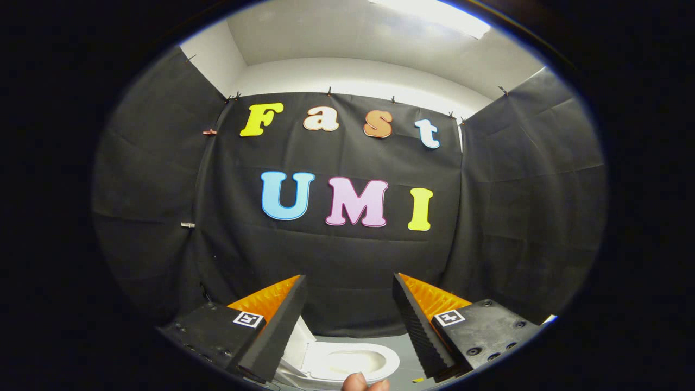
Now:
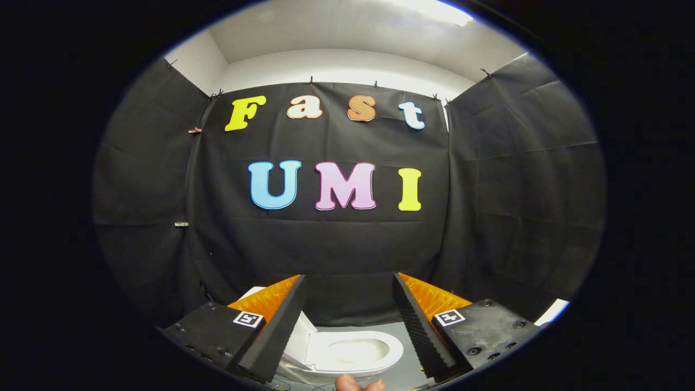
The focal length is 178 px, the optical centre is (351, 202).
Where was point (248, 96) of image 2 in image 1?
[265, 102]
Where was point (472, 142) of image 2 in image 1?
[485, 163]
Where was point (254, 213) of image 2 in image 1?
[263, 221]
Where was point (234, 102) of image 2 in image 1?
[251, 107]
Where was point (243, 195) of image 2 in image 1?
[254, 203]
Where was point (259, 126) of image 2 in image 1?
[275, 134]
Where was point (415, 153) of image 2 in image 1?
[428, 173]
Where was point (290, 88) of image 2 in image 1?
[308, 98]
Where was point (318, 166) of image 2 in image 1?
[331, 181]
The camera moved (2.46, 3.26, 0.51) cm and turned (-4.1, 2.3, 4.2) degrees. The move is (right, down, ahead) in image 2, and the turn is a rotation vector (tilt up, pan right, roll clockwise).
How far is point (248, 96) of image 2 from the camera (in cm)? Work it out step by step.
Match in image 1: (265, 102)
Lens distortion: too large to triangulate
Estimated depth: about 97.2 cm
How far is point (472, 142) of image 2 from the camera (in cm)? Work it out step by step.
Match in image 1: (485, 163)
Lens distortion: too large to triangulate
Estimated depth: about 92.4 cm
